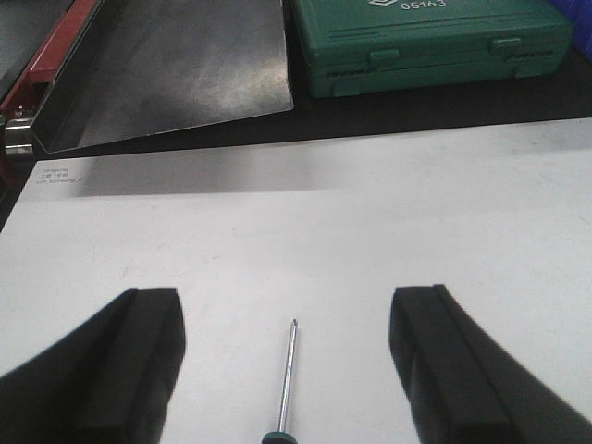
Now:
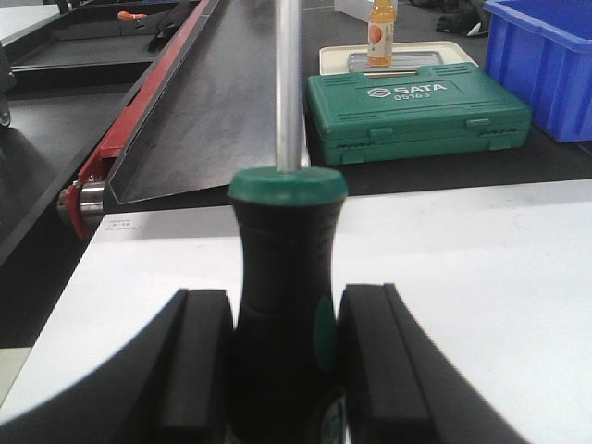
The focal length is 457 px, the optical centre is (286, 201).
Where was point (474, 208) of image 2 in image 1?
[494, 154]
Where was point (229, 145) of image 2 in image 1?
[190, 70]
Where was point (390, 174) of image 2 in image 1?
[392, 109]
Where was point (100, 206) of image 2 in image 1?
[30, 150]
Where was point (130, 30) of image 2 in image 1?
out of view
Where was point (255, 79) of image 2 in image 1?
out of view
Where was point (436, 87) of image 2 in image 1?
out of view
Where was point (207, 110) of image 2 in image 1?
[164, 19]
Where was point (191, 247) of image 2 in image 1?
[144, 208]
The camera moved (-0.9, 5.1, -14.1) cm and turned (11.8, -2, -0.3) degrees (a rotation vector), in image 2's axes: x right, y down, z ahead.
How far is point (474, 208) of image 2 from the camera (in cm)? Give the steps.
Match in image 1: (494, 154)
Lens distortion: small
Corrected for the turn = (494, 154) rotated by (-11.8, 2, 0.3) degrees = (514, 250)
Parallax in y = 250 - 208 = 42 px
Pixels from centre = 250 - 201 = 49 px
Depth = (focal length × move down - pixels from centre × move ahead) / parallax = (457 × 5.1 - 49 × (-14.1)) / 42 = (2330.7 - (-690.9)) / 42 = 3021.6 / 42 = 71.9 cm
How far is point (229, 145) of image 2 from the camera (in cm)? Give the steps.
Match in image 1: (190, 70)
Lens distortion: small
Corrected for the turn = (190, 70) rotated by (-11.8, 2, 0.3) degrees = (210, 168)
Parallax in y = 168 - 145 = 23 px
Pixels from centre = 168 - 201 = -33 px
Depth = (focal length × move down - pixels from centre × move ahead) / parallax = (457 × 5.1 - (-33) × (-14.1)) / 23 = (2330.7 - 465.3) / 23 = 1865.4 / 23 = 81.1 cm
